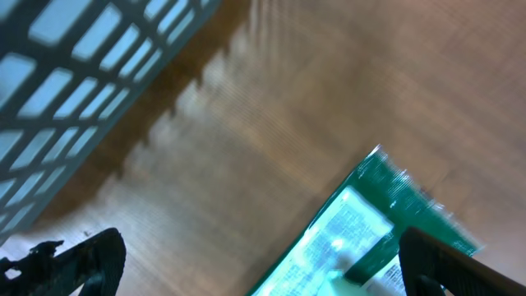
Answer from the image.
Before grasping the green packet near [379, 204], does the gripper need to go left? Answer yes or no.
No.

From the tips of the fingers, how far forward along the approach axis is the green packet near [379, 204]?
Around 4.7 in to go.

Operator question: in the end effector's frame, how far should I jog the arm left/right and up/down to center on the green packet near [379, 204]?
You'd move 4.0 in to the right and 3.0 in down.

